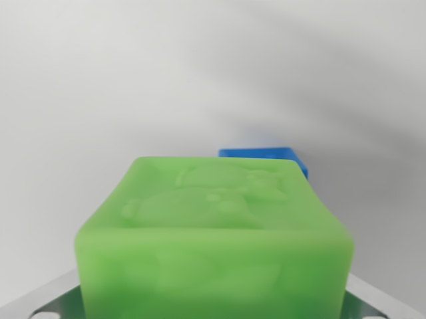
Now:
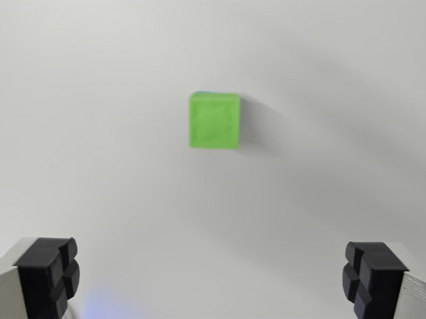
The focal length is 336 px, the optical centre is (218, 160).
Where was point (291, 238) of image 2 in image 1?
out of view
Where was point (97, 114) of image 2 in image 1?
[52, 208]
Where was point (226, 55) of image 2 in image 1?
[272, 83]
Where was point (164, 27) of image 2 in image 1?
[152, 45]
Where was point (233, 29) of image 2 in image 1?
[283, 34]
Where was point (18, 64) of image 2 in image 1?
out of view
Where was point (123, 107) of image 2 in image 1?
[95, 191]
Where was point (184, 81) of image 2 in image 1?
[199, 136]
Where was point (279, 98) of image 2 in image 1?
[374, 147]
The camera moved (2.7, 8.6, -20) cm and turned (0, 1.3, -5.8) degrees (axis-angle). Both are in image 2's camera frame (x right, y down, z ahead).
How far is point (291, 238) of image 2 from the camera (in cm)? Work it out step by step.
Match in image 1: out of view, so can't triangulate
Depth by eye ≈ 50.7 cm
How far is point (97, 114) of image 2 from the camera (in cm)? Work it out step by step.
Match in image 1: (52, 208)
Lens distortion: small
With the camera's turn undone = (52, 208) rotated by (0, -1.3, 5.8) degrees = (38, 191)
Disparity in y = 191 - 114 = 77 px
Pixels from centre = 191 - 160 = 31 px
Depth = (focal length · move down - pixels from centre · move ahead) / disparity = (336 · 8.6 - 31 · (-20)) / 77 = (2889.6 - (-620)) / 77 = 3509.6 / 77 = 45.6 cm
